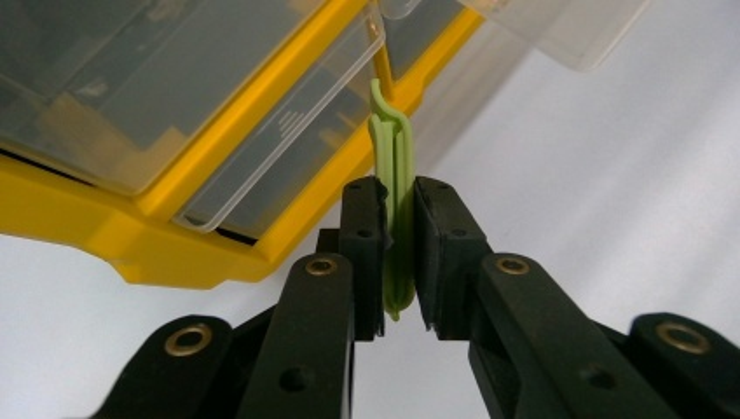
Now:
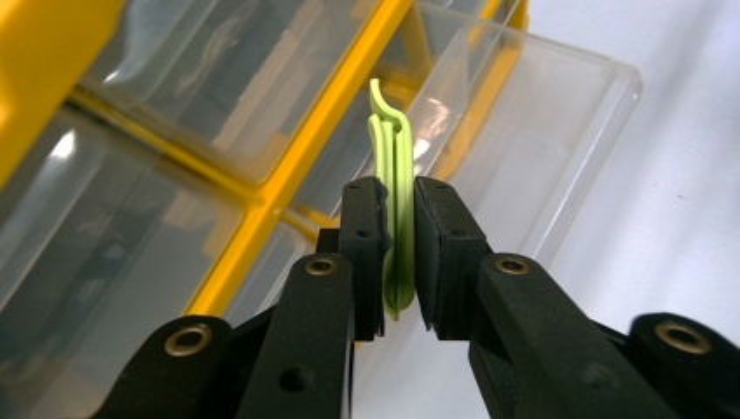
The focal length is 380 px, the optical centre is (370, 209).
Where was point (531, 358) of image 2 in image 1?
on the gripper
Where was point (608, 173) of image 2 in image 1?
[720, 31]
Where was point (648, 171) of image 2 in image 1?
out of view
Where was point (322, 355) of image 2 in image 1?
on the gripper
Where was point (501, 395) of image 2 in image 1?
on the gripper
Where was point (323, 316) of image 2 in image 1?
on the gripper
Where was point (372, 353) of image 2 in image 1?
hidden
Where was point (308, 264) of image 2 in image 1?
on the gripper
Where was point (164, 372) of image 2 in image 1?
on the gripper
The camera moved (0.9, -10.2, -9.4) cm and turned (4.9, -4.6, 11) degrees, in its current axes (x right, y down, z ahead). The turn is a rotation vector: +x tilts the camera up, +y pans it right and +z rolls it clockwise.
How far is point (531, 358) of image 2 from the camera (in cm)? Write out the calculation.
In image 1: it moves with the camera, so can't triangulate
Depth ~ 5.4 cm
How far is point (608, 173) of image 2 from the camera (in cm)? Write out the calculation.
In image 1: (720, 31)
Lens distortion: small
Corrected for the turn = (720, 31) rotated by (-4.9, 4.6, -11) degrees = (723, -10)
Disparity in y = -10 - 173 = -183 px
Pixels from centre = -10 - 209 = -219 px
Depth = (focal length * move down - pixels from centre * move ahead) / disparity = (380 * (-10.2) - (-219) * (-9.4)) / (-183) = (-3876 - 2058.6) / (-183) = -5934.6 / (-183) = 32.4 cm
